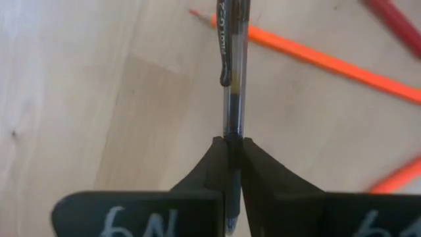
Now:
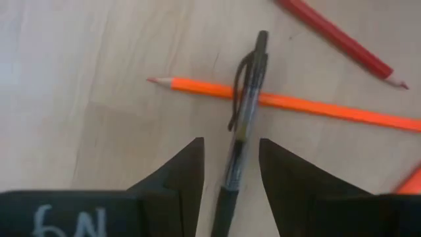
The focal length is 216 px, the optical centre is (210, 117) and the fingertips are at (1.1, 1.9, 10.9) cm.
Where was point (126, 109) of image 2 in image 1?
[163, 64]
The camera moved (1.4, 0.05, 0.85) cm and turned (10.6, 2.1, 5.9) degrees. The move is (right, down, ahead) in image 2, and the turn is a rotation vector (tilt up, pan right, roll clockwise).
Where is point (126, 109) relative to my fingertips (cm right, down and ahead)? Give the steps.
Same point in image 1: (163, 64)
Lens distortion: small
With the camera's turn undone = (163, 64) rotated by (-10.6, -2.1, -5.9) degrees = (153, 110)
Disparity in x = 153 - 126 = 27 px
Pixels from centre = 153 - 210 = -57 px
Depth = (focal length · move right - pixels from centre · move ahead) / disparity = (216 · 1.4 - (-57) · 0.85) / 27 = (302.4 - (-48.45)) / 27 = 350.85 / 27 = 13.0 cm
Right of the camera = (x - centre x) · depth / focal length = (126 - 210) · 13.0 / 216 = -5.1 cm
Down from the camera = (y - centre y) · depth / focal length = (109 - 117) · 13.0 / 216 = -0.5 cm
Offset = (right, down, depth) - fingertips = (-5.1, -0.5, 13.0) - (1.1, 1.9, 10.9) = (-6.2, -2.4, 2.1) cm
If I closed now, would that point be between the fingertips? no
